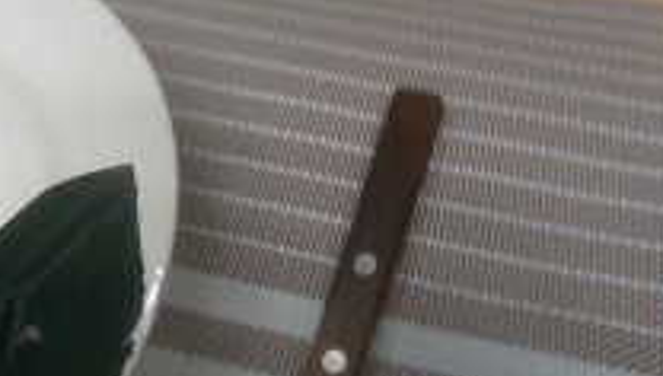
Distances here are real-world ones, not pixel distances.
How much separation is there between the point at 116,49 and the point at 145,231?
0.190 ft

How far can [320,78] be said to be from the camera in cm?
22.8

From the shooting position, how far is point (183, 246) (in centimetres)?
19.6

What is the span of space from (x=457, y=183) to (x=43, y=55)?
4.88 inches

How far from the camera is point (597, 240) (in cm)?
19.3

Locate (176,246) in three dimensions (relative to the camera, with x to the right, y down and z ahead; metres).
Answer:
(-0.043, 0.017, 0.196)

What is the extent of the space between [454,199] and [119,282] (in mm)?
132

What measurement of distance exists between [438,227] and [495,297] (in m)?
0.025

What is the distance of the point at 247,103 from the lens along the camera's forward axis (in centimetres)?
22.2

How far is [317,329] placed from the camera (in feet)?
0.598

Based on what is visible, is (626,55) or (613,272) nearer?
(613,272)

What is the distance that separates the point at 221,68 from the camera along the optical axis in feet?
0.758

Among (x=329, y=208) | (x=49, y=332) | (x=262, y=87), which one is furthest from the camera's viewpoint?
(x=262, y=87)

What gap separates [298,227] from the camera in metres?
0.198

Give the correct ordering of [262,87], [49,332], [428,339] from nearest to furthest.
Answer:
[49,332], [428,339], [262,87]

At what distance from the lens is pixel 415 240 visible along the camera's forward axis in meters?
0.195

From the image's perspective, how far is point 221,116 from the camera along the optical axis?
21.9 centimetres

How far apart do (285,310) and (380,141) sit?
56 millimetres

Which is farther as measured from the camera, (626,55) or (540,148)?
(626,55)

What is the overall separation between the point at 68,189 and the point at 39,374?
0.081 feet

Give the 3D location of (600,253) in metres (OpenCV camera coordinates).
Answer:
(0.074, 0.018, 0.191)

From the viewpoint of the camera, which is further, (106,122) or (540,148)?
(540,148)

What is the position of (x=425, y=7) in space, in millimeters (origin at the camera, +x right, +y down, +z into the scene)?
(35, -67, 254)
